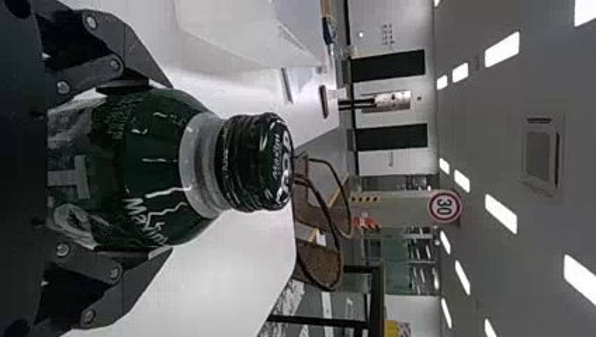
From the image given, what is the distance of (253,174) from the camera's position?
10.8 cm

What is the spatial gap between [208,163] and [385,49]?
26.150 ft

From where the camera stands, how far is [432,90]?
7301 millimetres

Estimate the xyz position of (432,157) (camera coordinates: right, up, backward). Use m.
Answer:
(3.254, 0.233, -7.619)

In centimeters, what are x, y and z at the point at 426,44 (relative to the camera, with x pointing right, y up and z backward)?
(292.6, 290.0, -713.5)

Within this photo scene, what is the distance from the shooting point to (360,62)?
7352 millimetres

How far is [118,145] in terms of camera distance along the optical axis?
104 mm

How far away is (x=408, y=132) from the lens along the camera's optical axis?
760.0 cm

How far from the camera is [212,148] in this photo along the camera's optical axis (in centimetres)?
11.4

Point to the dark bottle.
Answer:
(151, 134)

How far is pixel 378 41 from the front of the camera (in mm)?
7277

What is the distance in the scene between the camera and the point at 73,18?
104 mm
